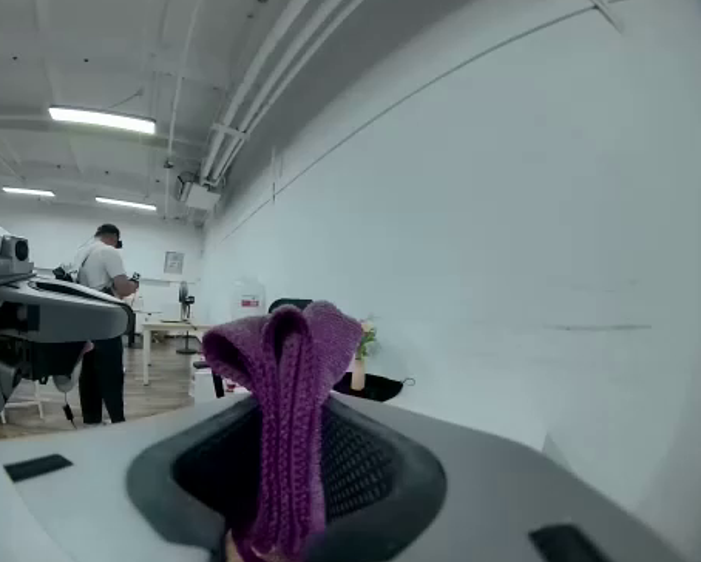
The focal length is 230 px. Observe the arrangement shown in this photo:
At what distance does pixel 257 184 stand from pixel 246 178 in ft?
1.699

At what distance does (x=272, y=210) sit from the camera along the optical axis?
80.13 inches

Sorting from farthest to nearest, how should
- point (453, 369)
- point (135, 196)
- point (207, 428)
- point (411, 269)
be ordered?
point (135, 196) → point (411, 269) → point (453, 369) → point (207, 428)

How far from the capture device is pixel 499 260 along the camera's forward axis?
75.2 cm

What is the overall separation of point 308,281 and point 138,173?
402.9 cm

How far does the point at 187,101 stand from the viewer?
1.909 m

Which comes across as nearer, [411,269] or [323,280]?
[411,269]

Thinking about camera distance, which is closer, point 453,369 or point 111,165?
point 453,369

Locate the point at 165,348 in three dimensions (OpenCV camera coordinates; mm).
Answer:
(-3554, 1383, 3585)

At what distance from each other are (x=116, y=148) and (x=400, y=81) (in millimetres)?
3955

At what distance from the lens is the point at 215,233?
3.780 meters

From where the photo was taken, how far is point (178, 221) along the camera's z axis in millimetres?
4356

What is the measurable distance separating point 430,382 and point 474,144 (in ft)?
3.043

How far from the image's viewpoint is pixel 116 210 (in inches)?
135.99

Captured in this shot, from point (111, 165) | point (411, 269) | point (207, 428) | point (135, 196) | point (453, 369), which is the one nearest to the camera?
point (207, 428)

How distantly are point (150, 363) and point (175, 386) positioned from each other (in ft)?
3.494

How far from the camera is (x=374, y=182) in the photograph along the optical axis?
1173 mm

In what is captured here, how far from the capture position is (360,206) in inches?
48.74

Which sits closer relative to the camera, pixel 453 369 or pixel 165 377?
pixel 453 369

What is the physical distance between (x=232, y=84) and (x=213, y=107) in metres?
0.507

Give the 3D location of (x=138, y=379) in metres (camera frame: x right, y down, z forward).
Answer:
(-2.615, 1.305, 2.065)

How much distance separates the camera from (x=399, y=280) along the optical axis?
1036 millimetres

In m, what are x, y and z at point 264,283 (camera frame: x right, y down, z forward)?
(-0.780, 0.024, 2.035)
